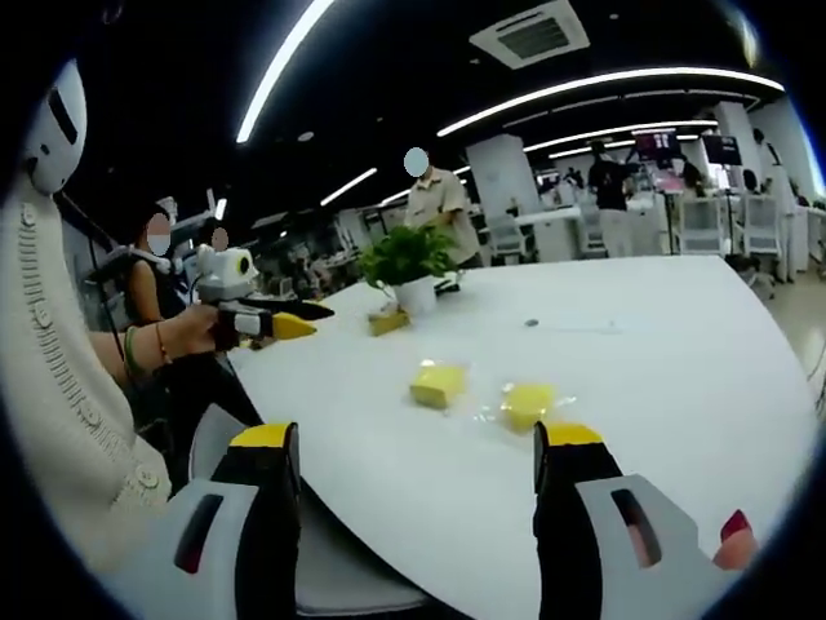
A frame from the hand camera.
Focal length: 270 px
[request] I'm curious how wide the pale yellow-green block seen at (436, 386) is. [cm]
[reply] About 9.5 centimetres
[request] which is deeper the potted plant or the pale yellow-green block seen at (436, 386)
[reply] The potted plant
